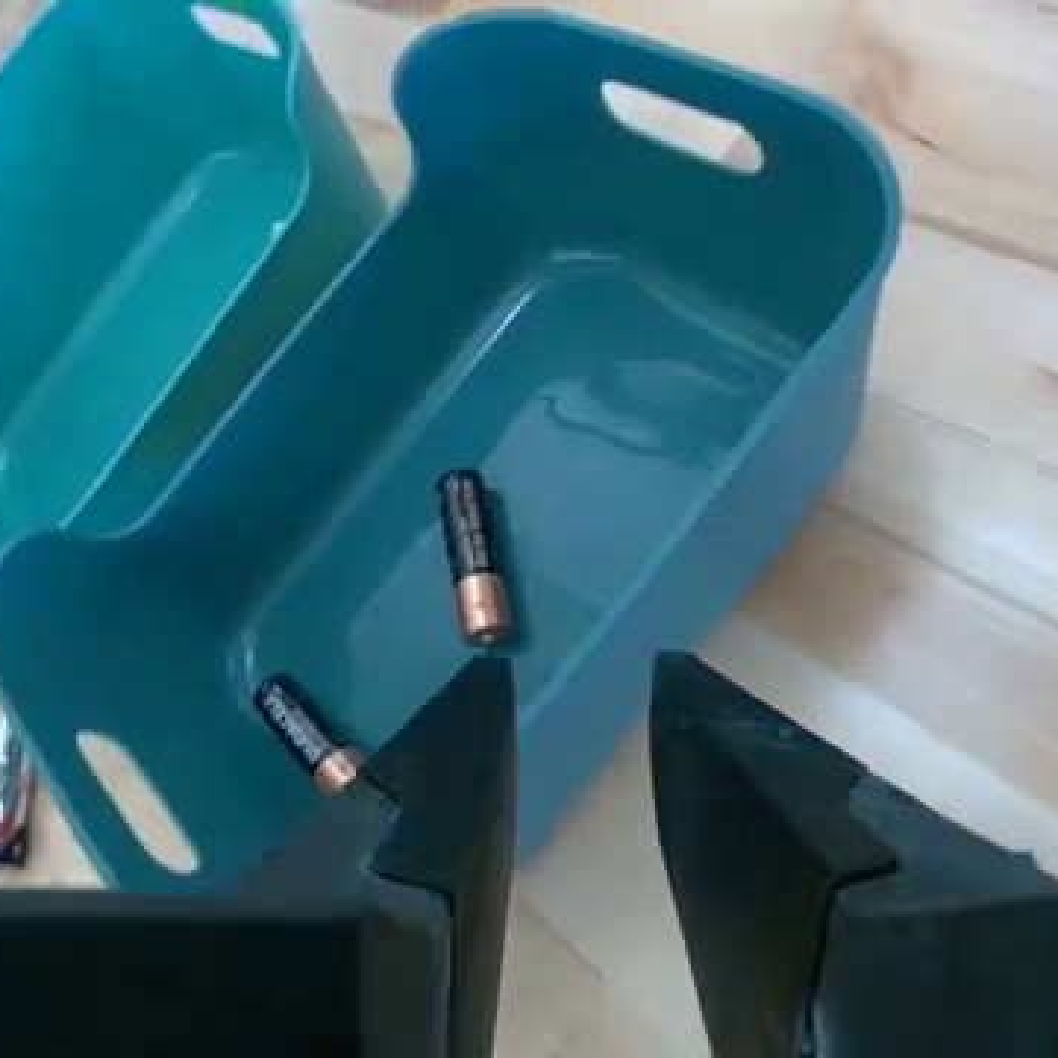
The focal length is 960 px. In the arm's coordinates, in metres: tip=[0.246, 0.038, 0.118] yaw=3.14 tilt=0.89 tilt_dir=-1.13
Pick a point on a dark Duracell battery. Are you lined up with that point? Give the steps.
Dark Duracell battery: at (468, 530)
Spot straight below the gripper: (795, 826)
Gap right in the image ≈ -0.072 m
Gap up in the image ≈ 0.079 m
Image right, in the arm's axes = (cos(yaw), sin(yaw)) = (cos(3.14), sin(3.14)) = (-1.000, 0.002)
Image up, in the arm's axes = (-sin(yaw), cos(yaw)) = (-0.002, -1.000)
Move = gap right * image right + gap up * image up = -0.072 * (-1.000, 0.002) + 0.079 * (-0.002, -1.000) = (0.072, -0.079) m
New position = tip + move = (0.246, 0.038) + (0.072, -0.079) = (0.318, -0.041) m
Length of the move = sqrt(0.072^2 + (-0.079)^2) = 0.107 m
Lined up (within 0.02 m)? 0.107 >= 0.02, so no
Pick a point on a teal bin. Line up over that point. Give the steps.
Teal bin: at (136, 216)
Spot straight below the gripper: (795, 826)
Gap right in the image ≈ -0.218 m
Gap up in the image ≈ 0.245 m
Image right, in the arm's axes = (cos(yaw), sin(yaw)) = (cos(3.14), sin(3.14)) = (-1.000, 0.002)
Image up, in the arm's axes = (-sin(yaw), cos(yaw)) = (-0.002, -1.000)
Move = gap right * image right + gap up * image up = -0.218 * (-1.000, 0.002) + 0.245 * (-0.002, -1.000) = (0.218, -0.245) m
New position = tip + move = (0.246, 0.038) + (0.218, -0.245) = (0.464, -0.207) m
Length of the move = sqrt(0.218^2 + (-0.245)^2) = 0.328 m
Lined up before moving (within 0.02 m)? 0.328 >= 0.02, so no
